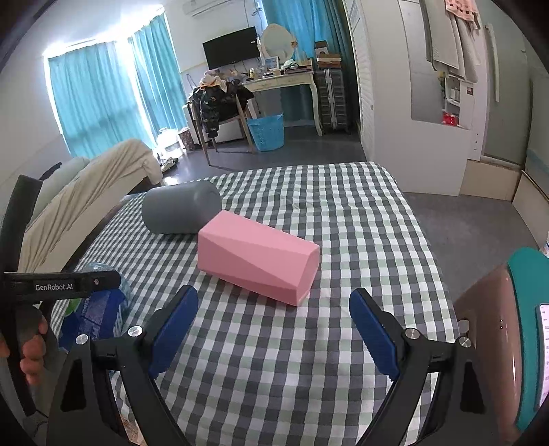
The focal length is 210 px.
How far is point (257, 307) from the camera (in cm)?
18.2
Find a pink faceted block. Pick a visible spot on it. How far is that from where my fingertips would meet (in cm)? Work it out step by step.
Where the fingertips would meet: at (276, 289), depth ≈ 12.9 cm
Pink faceted block: at (254, 256), depth ≈ 15.9 cm
Ahead = object depth - fingertip depth = 15.9 - 12.9 = 3.0 cm
Right of the fingertips ≈ -1.6 cm
Down from the fingertips ≈ -1.7 cm
Total distance = √(ahead² + right² + down²) = √(3.0² + (-1.6)² + (-1.7)²) = 3.8 cm
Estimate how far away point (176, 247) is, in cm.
26.8
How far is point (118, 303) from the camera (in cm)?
16.7
